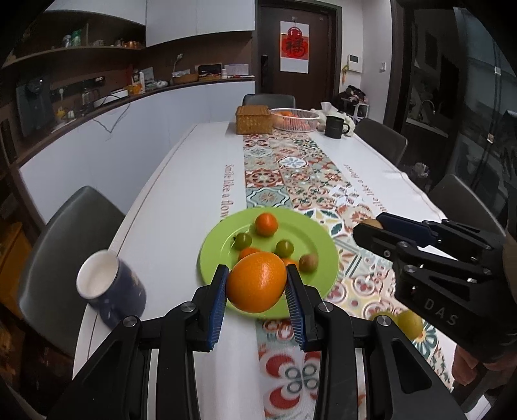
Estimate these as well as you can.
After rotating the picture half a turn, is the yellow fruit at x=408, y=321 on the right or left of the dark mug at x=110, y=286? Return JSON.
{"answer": "left"}
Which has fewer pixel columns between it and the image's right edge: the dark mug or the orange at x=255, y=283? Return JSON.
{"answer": "the orange"}
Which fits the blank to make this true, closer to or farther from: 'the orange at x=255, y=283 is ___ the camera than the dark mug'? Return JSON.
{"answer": "closer to"}
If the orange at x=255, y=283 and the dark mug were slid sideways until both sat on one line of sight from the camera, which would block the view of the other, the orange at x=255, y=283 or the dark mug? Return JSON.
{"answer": "the orange"}
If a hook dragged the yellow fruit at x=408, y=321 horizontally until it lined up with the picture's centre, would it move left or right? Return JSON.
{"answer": "left"}
